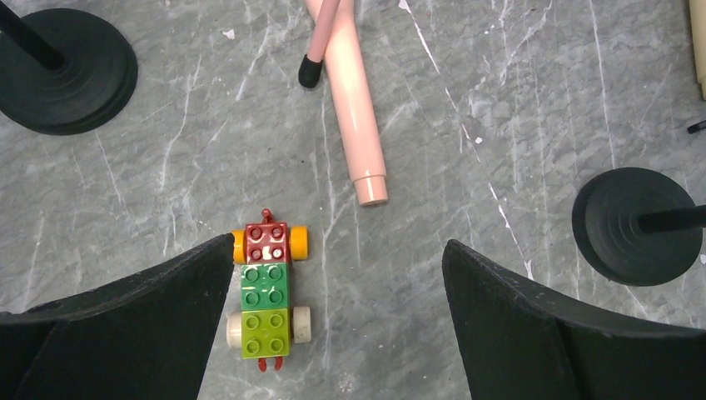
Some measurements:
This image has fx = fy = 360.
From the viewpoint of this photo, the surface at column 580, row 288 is 324 millimeters away.
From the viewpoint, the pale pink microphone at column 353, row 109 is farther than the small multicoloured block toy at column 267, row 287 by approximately 53 millimeters.
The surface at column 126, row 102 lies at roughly 316 millimeters from the camera.
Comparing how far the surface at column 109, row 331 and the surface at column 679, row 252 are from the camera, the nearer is the surface at column 109, row 331.
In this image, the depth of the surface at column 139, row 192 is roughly 303 millimeters.
